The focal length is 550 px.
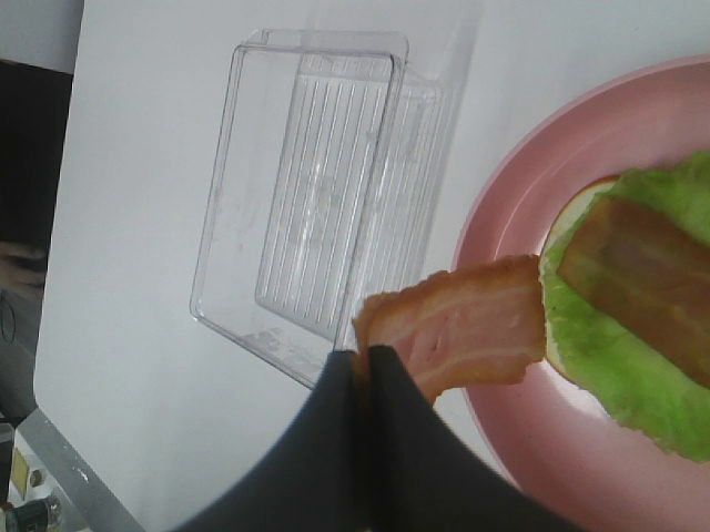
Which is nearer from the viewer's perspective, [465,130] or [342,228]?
[465,130]

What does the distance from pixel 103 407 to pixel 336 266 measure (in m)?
0.338

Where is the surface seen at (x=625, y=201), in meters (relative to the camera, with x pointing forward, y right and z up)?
(0.228, 0.110, 0.018)

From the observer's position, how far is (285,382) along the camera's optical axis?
0.391 meters

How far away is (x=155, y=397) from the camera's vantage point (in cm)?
49.4

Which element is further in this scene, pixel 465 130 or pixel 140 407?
pixel 140 407

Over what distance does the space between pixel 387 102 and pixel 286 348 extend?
164mm

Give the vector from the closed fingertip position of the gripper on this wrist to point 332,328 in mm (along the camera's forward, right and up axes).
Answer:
(240, -15, -22)

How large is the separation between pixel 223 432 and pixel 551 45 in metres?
0.353

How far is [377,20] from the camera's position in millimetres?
345

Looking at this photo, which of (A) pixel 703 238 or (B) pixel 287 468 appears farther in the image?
(A) pixel 703 238

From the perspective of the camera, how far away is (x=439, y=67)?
317 mm

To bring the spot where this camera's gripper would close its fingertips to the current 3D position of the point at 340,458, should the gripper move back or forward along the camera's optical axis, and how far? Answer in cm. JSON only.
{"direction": "back", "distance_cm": 4.3}

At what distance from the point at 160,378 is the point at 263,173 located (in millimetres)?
216

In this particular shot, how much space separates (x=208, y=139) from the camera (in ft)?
1.485

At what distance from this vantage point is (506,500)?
2.60 inches

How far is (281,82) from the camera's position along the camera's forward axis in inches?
15.59

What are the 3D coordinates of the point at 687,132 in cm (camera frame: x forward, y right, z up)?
(23.1, 13.7, 4.7)

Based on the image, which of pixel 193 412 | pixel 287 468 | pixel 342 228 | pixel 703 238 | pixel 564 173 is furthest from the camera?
pixel 193 412

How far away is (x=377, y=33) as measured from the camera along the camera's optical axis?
0.345m

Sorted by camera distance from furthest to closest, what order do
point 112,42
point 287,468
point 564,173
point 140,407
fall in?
point 112,42 > point 140,407 > point 564,173 > point 287,468

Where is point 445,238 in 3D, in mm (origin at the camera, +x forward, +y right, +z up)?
(312, 51, 4)

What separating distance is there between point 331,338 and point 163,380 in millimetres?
205

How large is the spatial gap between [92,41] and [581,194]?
0.534 metres

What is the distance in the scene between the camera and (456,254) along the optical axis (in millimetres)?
270

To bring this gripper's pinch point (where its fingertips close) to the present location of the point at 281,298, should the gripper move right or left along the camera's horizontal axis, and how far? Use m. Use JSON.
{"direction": "left", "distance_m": 0.052}

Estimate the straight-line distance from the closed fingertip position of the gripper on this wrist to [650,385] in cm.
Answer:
15.6
